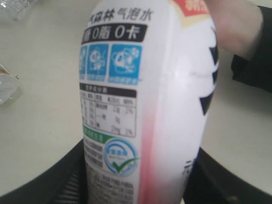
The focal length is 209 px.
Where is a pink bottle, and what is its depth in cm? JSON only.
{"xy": [144, 102], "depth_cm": 7.3}
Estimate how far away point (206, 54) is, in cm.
7.5
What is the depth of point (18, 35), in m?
0.344
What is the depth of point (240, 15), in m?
0.213
